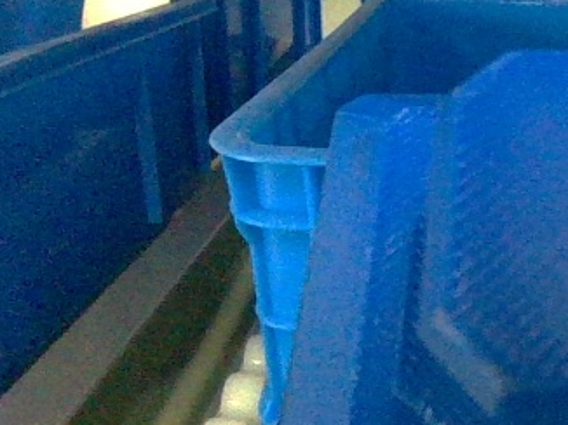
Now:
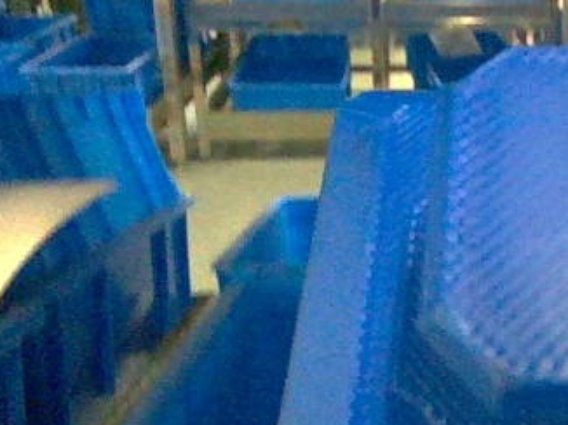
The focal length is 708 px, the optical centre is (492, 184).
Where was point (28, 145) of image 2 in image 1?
out of view
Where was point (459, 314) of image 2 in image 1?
moved
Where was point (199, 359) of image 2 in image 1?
[357, 32]
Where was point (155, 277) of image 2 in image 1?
[294, 18]
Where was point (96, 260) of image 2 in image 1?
out of view
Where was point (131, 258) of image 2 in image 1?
out of view
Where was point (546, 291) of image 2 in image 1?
moved
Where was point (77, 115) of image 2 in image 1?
out of view
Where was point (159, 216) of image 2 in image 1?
out of view
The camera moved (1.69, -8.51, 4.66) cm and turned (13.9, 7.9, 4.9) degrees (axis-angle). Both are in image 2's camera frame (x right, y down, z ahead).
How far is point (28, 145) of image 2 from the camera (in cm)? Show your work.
Match in image 1: out of view, so can't triangulate
Estimated depth: about 63.3 cm
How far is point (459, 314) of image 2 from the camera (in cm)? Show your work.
Match in image 1: it moved, so can't triangulate
Estimated depth: about 7.4 cm
